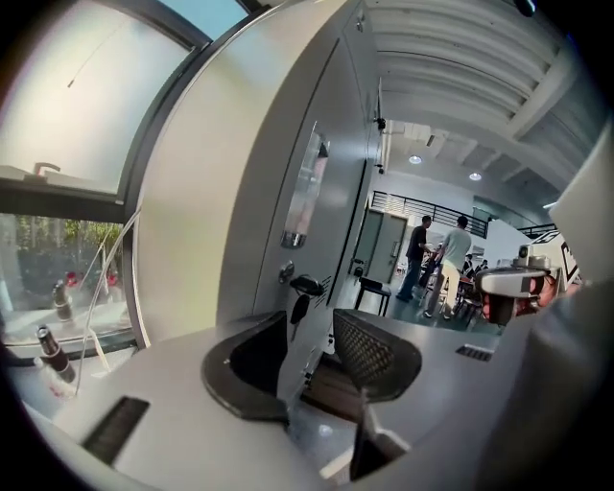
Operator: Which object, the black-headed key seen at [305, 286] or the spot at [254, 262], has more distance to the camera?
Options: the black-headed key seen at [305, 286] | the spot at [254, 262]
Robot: the black-headed key seen at [305, 286]
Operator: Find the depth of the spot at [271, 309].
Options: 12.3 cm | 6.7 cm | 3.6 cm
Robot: 12.3 cm
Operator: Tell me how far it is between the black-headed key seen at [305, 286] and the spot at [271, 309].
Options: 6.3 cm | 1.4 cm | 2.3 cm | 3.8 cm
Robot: 3.8 cm
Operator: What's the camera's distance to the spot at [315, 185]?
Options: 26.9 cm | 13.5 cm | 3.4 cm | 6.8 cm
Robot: 13.5 cm
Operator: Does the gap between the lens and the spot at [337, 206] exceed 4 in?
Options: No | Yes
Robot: Yes
